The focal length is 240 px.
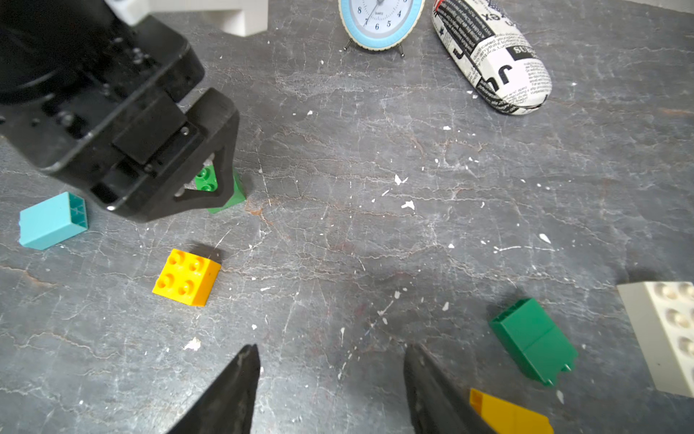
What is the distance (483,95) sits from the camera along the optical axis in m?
0.236

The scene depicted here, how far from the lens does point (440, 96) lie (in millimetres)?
253

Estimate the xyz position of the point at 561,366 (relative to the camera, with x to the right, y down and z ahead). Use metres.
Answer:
(0.146, 0.089, 0.155)

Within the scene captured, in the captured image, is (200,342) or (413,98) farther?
(413,98)

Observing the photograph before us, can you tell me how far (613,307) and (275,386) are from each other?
25.2 cm

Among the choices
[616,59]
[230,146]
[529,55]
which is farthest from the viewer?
[616,59]

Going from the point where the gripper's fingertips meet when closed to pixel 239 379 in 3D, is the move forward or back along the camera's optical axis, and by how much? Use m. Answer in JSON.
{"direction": "back", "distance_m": 0.019}

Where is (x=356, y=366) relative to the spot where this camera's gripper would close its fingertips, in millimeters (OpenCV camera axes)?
(15, 47, 75)

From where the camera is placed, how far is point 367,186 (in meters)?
0.219

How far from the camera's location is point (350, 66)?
0.886ft

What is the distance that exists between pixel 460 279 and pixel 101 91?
0.227m

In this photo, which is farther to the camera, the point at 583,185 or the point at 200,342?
the point at 583,185

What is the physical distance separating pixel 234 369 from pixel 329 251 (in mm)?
126

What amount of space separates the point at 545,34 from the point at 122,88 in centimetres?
40.7

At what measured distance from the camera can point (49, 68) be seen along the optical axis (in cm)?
8.0

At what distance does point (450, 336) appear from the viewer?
0.176 metres

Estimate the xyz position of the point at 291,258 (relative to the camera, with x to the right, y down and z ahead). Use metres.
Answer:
(-0.034, 0.031, 0.198)

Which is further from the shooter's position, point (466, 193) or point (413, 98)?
point (413, 98)

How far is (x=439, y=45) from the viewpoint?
279mm

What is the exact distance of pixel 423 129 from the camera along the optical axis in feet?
0.784

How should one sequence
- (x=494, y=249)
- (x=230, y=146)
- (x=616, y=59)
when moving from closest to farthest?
(x=230, y=146)
(x=494, y=249)
(x=616, y=59)

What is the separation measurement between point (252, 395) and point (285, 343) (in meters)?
0.094

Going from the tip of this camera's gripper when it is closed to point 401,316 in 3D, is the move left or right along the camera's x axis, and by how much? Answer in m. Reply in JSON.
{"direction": "right", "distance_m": 0.050}

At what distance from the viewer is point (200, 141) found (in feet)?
0.368

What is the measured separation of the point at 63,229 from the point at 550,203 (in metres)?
0.410

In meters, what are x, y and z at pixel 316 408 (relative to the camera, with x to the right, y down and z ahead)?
(-0.012, 0.120, 0.163)

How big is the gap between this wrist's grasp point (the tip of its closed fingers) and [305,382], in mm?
94
